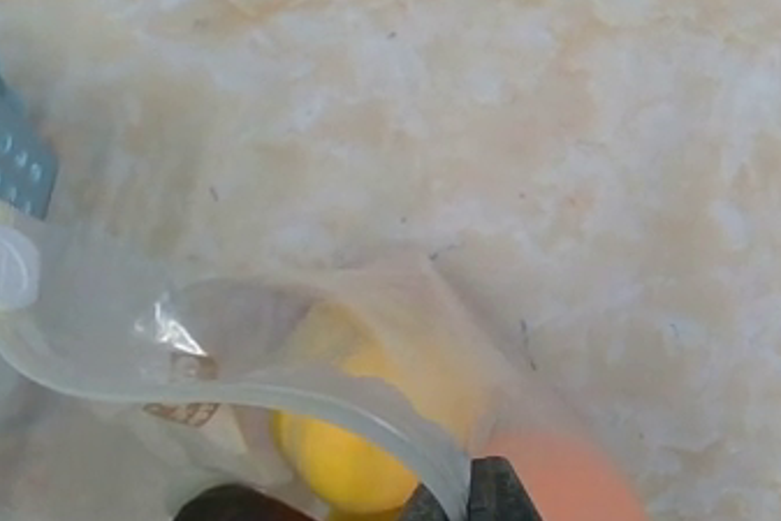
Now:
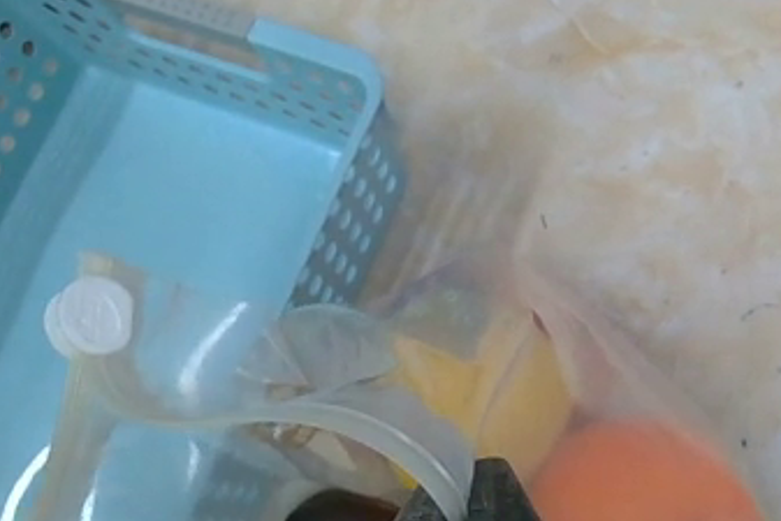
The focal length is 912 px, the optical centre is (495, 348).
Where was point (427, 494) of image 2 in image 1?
on the gripper
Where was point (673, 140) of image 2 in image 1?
[334, 96]
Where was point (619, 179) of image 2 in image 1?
[286, 141]
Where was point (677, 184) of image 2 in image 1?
[345, 140]
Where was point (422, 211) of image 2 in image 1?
[80, 199]
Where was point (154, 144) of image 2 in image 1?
out of view
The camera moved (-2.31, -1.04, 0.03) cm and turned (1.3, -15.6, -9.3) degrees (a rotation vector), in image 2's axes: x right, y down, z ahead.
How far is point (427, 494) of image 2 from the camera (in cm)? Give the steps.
Same point in image 1: it moves with the camera, so can't triangulate
Depth ~ 12.3 cm
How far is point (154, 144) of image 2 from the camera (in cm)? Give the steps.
Same point in image 1: out of view, so can't triangulate
Depth ~ 45.4 cm
